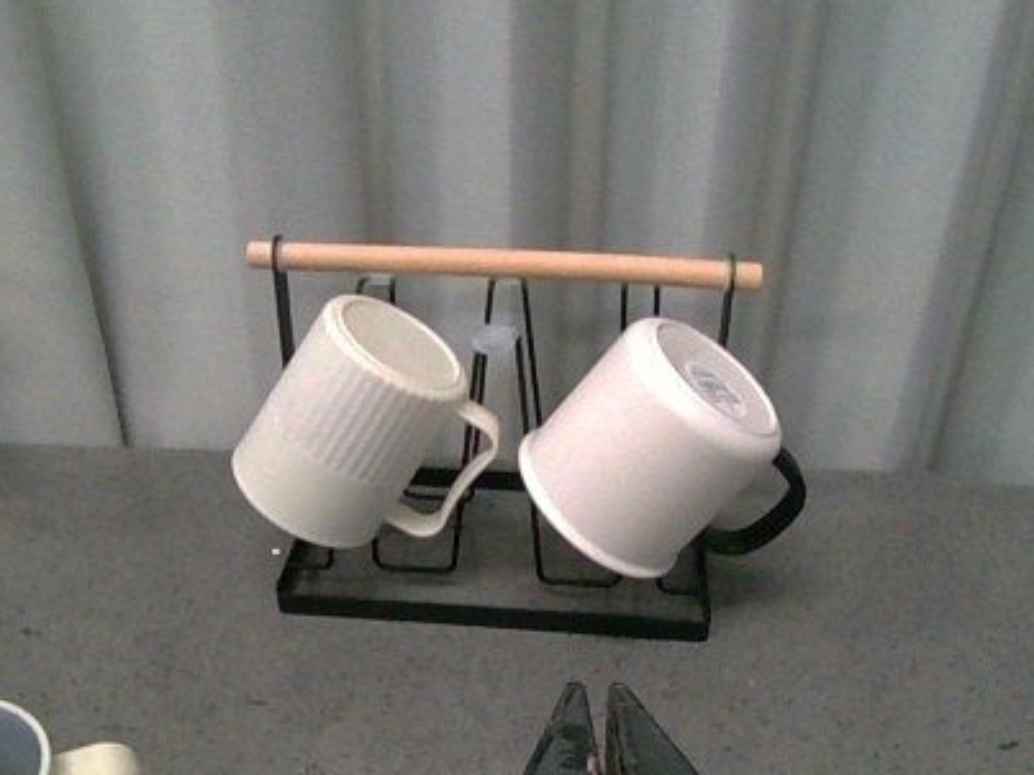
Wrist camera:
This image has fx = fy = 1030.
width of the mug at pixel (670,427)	4.3 in
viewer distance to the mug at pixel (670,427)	16.8 in
